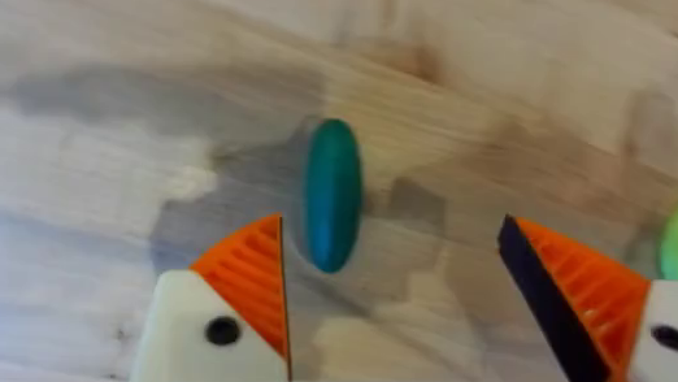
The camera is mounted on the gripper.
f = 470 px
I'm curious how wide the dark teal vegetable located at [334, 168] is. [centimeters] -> 3.2
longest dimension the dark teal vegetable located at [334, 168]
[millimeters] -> 87
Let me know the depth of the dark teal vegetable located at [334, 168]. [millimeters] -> 263
